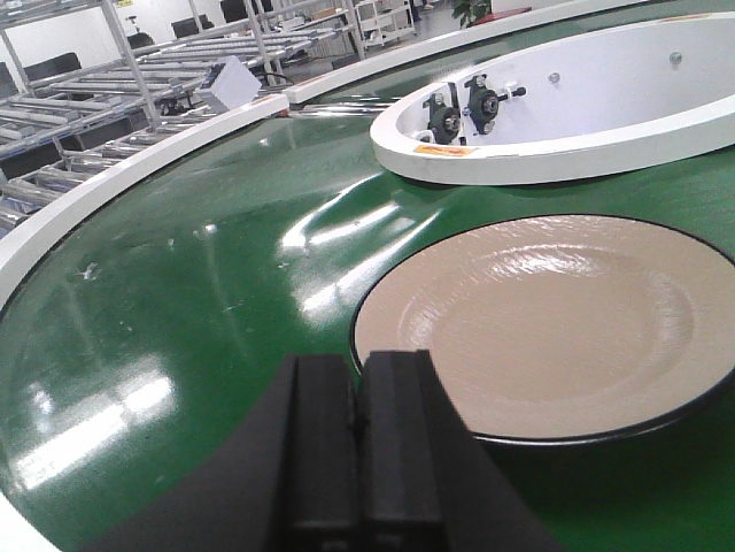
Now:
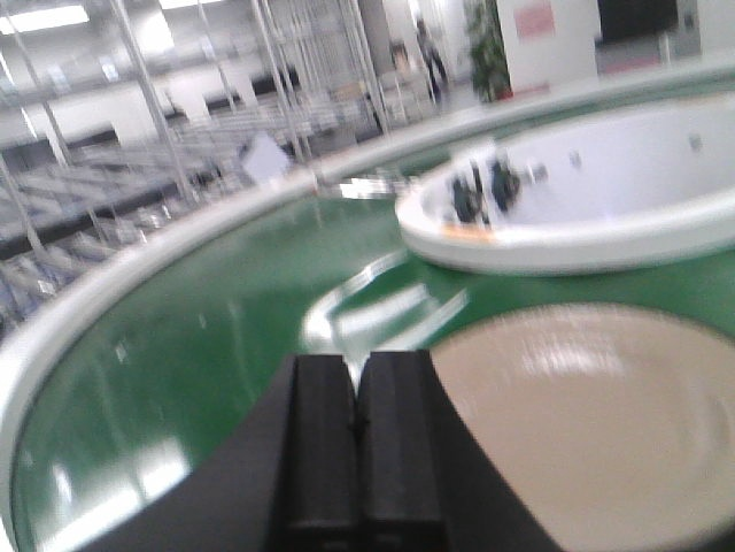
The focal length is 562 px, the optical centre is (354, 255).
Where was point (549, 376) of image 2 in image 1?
[519, 280]
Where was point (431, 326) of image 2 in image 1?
[403, 239]
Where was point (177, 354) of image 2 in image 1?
[148, 274]
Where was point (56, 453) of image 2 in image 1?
[27, 370]
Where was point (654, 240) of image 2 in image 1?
[628, 150]
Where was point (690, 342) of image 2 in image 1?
[659, 241]
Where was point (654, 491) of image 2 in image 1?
[616, 380]
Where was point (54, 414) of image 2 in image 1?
[24, 334]
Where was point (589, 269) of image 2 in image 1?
[563, 181]
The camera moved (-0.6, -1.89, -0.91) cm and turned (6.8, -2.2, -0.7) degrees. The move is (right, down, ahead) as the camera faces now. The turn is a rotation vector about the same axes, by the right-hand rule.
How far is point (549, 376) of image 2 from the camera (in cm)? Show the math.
Match in image 1: (519, 280)
Lens distortion: small
Corrected for the turn = (519, 280) rotated by (-6.8, 2.2, 0.7) degrees = (544, 350)
Shift in y = 350 - 376 = -26 px
Pixels from centre = 350 - 255 = 95 px
Depth = (focal length * move down - pixels from centre * move ahead) / shift = (562 * (-1.89) - 95 * (-0.91)) / (-26) = (-1062.18 - (-86.45)) / (-26) = -975.73 / (-26) = 37.5 cm
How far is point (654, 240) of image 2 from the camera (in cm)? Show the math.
Match in image 1: (628, 150)
Lens distortion: small
Corrected for the turn = (628, 150) rotated by (-6.8, 2.2, 0.7) degrees = (652, 220)
Shift in y = 220 - 240 = -20 px
Pixels from centre = 220 - 255 = -35 px
Depth = (focal length * move down - pixels from centre * move ahead) / shift = (562 * (-1.89) - (-35) * (-0.91)) / (-20) = (-1062.18 - 31.85) / (-20) = -1094.03 / (-20) = 54.7 cm
